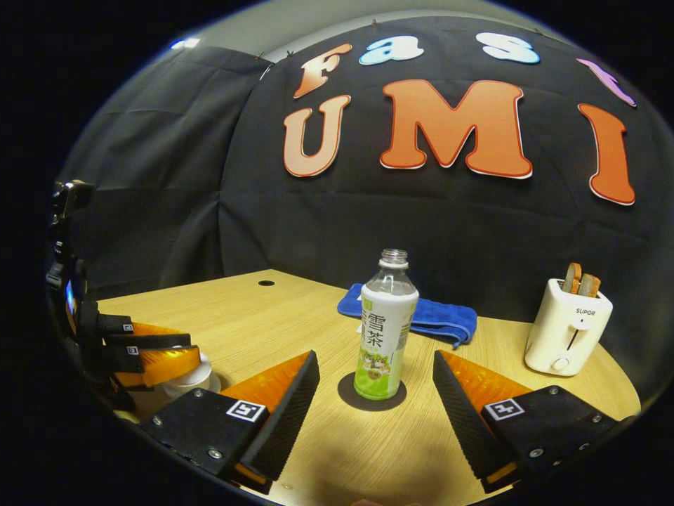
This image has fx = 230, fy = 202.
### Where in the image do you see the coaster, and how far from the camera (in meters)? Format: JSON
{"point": [374, 405], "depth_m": 0.21}

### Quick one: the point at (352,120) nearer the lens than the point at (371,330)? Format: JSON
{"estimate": false}

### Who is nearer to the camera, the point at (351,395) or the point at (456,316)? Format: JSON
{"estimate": "point at (351,395)"}

